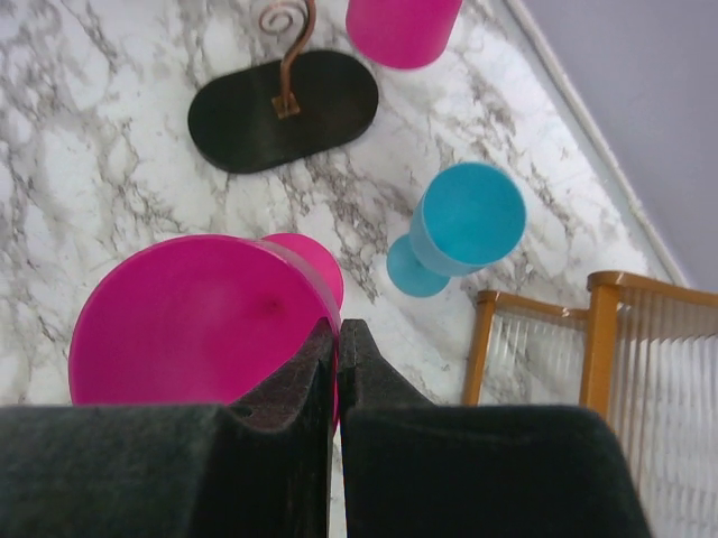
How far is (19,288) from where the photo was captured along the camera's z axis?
437mm

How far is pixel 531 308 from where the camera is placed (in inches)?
18.05

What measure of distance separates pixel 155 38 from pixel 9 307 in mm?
339

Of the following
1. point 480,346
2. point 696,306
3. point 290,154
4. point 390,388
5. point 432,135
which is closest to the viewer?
point 390,388

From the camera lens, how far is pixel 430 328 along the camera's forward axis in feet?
1.567

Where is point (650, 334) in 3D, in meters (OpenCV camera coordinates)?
(0.295, 0.065, 0.447)

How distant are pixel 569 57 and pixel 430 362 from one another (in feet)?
1.418

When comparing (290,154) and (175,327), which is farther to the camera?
(290,154)

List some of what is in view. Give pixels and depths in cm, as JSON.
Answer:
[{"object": "bowl", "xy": [185, 319], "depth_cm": 16.8}]

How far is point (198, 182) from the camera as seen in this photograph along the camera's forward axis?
0.483 metres

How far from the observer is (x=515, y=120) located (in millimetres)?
552

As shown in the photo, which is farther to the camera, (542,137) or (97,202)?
(542,137)

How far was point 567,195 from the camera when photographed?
0.536 meters

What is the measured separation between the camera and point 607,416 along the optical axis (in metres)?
0.321

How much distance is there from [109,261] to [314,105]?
0.913ft

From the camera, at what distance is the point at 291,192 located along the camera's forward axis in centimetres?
49.4

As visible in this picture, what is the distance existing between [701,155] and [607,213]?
0.108 metres

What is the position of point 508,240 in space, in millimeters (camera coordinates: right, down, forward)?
(115, -24, 343)
